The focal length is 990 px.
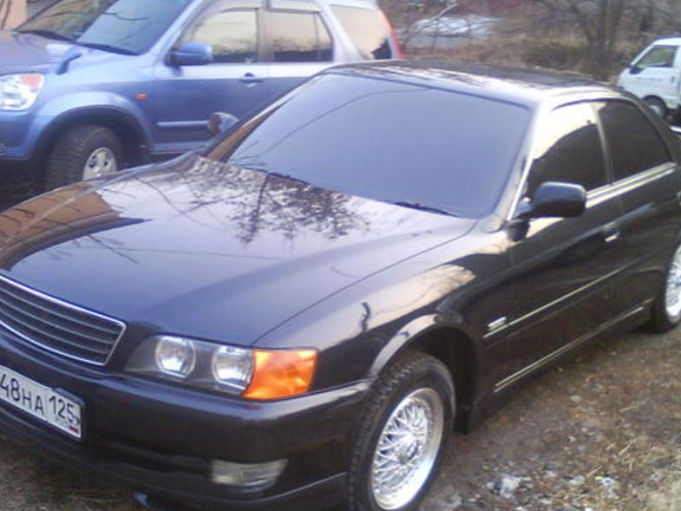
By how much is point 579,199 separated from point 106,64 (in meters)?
3.99

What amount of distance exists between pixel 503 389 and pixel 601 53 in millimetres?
19554

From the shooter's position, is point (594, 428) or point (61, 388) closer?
point (61, 388)

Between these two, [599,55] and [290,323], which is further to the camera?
[599,55]

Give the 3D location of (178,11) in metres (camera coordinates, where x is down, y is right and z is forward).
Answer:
(-1.81, -1.20, 7.45)

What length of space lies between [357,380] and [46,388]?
1019 millimetres

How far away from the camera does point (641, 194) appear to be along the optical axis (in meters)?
5.26

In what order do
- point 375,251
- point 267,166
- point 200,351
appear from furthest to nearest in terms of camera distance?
point 267,166, point 375,251, point 200,351

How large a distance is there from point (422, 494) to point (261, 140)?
1922 mm

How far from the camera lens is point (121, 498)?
367 centimetres

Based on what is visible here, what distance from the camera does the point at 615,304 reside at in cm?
512

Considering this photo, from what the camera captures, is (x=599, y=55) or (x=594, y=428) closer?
(x=594, y=428)

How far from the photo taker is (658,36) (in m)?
24.3

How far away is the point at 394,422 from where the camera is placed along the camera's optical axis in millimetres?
3582

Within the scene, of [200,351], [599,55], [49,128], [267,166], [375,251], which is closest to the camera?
[200,351]

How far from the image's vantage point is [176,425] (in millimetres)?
3066

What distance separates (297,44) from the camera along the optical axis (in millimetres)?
8248

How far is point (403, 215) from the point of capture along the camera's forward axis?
408 cm

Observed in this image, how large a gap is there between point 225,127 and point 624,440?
2634 mm

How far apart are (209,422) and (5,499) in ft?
3.46

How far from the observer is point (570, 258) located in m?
4.53

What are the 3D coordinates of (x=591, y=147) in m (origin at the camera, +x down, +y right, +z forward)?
(-0.54, 1.27, 4.97)

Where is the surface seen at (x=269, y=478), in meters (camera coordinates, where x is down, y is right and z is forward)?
(0.70, -0.22, 3.12)
